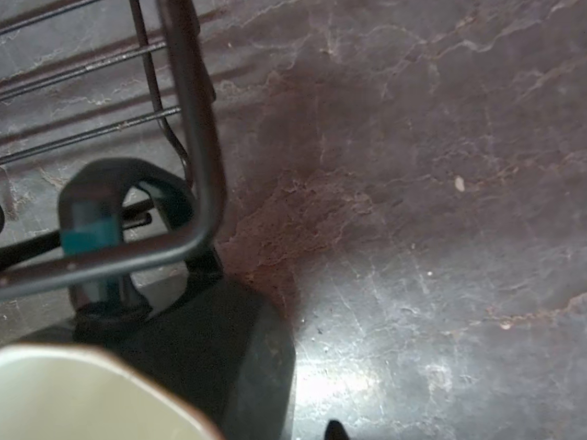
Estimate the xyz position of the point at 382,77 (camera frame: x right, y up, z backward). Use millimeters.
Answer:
(40, 59, -164)

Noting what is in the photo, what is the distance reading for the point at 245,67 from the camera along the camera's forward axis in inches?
6.72

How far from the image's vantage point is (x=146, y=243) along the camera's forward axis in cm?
5.7

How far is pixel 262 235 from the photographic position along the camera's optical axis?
0.574 ft

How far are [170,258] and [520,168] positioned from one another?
0.16 meters

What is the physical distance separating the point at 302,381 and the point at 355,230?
0.08 meters

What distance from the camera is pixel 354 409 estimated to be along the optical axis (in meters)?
0.17

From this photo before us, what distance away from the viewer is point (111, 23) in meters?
0.18

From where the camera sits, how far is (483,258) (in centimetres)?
16.4

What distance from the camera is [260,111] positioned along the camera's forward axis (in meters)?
0.17

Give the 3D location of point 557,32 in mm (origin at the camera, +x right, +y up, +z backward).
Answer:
(110, 72, -155)

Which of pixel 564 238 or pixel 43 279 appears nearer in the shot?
pixel 43 279

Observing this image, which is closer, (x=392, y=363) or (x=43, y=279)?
(x=43, y=279)

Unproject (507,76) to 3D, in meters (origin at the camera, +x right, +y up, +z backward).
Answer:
(0.092, 0.057, -0.158)

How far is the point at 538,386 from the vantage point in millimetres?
164

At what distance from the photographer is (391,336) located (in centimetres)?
17.1

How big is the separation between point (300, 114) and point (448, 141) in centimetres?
6.8

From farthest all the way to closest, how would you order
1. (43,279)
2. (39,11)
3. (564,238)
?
(39,11)
(564,238)
(43,279)

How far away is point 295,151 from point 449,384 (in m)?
0.13

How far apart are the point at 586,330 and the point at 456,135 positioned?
0.10 metres

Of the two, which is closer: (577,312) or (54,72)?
(577,312)

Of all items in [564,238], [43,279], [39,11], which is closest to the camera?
[43,279]

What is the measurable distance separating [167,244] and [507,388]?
0.18 meters
